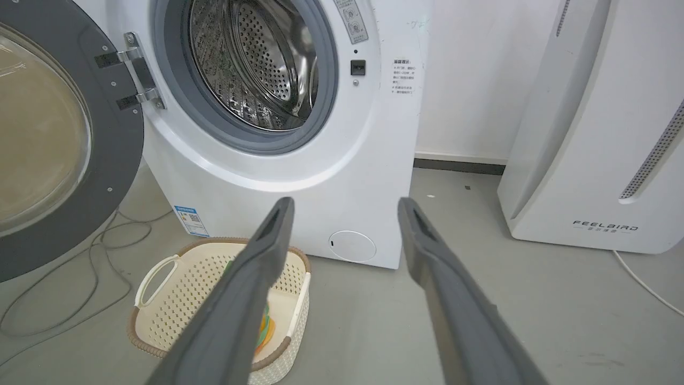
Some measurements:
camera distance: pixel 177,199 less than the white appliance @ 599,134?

No.

